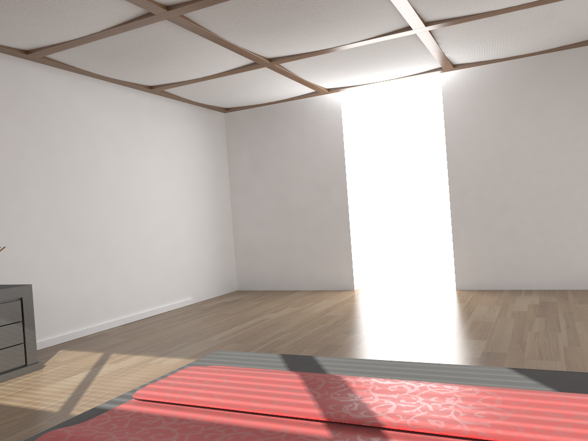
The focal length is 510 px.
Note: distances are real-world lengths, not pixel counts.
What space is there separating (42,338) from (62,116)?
1954 millimetres

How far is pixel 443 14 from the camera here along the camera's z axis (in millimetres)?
3799

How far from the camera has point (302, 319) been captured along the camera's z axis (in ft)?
15.4

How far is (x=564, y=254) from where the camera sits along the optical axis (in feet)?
17.2

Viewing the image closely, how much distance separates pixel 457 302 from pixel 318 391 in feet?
11.8

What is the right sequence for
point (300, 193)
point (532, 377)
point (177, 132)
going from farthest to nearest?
1. point (300, 193)
2. point (177, 132)
3. point (532, 377)

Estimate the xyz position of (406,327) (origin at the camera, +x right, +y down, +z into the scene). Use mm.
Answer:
(898, 857, 4073)

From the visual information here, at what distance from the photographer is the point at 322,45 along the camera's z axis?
423 centimetres

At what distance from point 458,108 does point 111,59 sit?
363cm

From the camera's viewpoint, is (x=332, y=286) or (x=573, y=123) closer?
(x=573, y=123)

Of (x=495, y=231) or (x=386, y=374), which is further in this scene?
(x=495, y=231)

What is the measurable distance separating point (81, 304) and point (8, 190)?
1208mm

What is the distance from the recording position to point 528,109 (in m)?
5.33

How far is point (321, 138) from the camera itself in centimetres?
636

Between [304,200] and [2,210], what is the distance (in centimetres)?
348

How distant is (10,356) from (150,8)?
2493 millimetres

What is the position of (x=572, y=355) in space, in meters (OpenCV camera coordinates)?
(1.67, 0.81, 3.05)

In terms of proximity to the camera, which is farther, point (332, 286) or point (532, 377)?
point (332, 286)

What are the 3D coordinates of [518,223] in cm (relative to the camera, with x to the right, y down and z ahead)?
(239, 3, 541)

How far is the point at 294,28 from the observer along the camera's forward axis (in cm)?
372

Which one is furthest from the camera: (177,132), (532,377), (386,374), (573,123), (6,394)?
(177,132)

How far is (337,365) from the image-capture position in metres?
2.14

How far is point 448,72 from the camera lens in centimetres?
567
